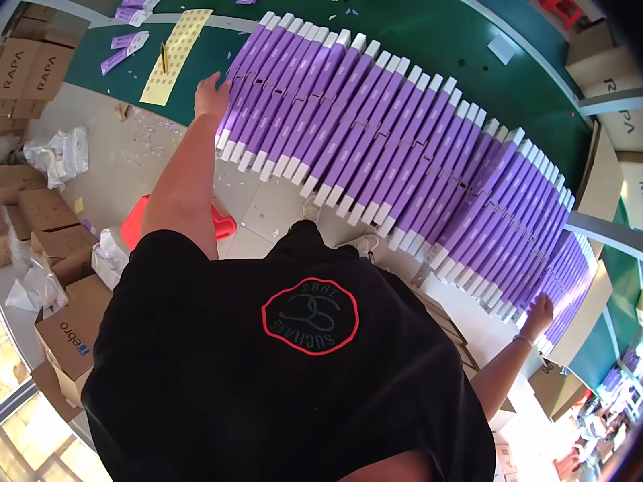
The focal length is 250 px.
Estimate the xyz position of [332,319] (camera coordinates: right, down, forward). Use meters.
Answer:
(0.010, 0.064, 0.196)

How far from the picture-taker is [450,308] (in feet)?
4.472

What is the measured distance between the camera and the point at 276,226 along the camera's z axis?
131.4 centimetres

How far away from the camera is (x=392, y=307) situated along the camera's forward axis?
23.2 cm

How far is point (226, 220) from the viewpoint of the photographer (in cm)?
129.6

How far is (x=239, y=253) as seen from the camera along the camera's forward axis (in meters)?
1.345

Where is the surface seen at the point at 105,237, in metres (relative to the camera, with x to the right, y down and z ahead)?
(-1.496, -0.025, 1.245)

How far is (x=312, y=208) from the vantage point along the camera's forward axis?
1.235 meters

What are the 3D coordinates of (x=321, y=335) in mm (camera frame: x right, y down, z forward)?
(1, 72, 181)

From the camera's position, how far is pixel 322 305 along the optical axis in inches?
8.19

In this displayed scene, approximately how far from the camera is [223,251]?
1.345 meters

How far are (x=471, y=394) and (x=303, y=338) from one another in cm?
25.7

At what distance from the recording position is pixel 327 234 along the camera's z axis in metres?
1.284
